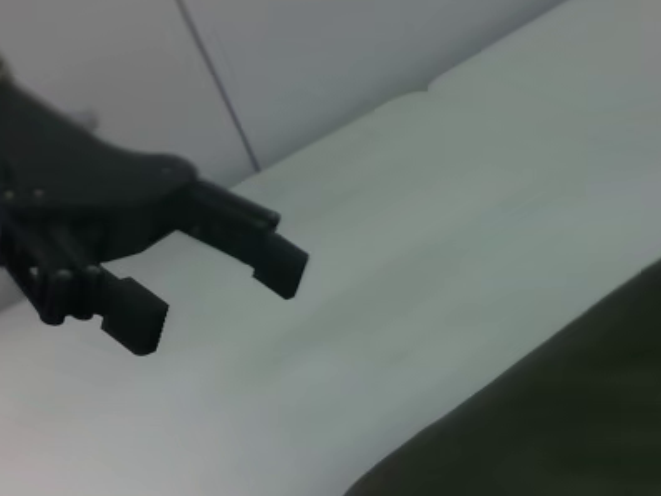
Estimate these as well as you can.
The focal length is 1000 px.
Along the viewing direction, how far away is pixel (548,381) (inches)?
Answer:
about 18.4 in
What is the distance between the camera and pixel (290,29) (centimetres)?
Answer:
about 83.9 cm
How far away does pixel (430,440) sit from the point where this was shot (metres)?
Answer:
about 0.460 m
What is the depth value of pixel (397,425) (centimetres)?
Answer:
about 48.4 cm
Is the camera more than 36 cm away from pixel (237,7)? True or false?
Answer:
true
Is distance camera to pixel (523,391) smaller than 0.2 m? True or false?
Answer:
false
